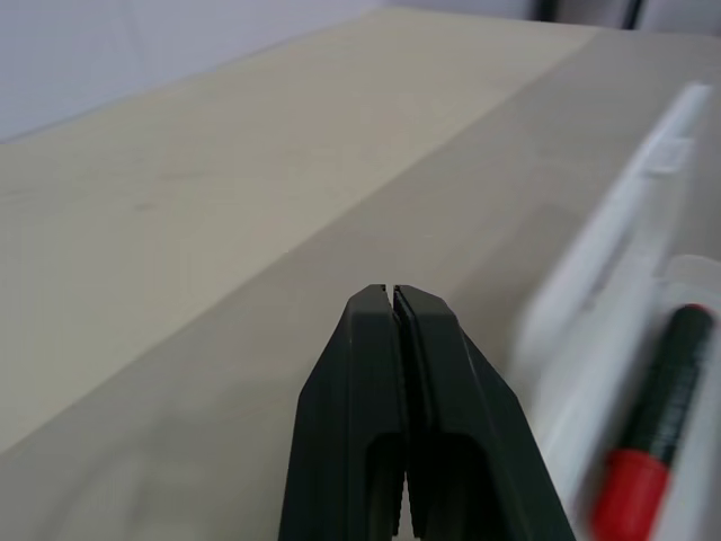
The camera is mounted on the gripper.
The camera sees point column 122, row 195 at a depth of 0.320 metres.
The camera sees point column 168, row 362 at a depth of 0.203 metres.
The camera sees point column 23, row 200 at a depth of 0.325 metres.
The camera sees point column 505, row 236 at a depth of 0.252 metres.
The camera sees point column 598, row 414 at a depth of 0.161 metres.
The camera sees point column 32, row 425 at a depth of 0.180 metres.
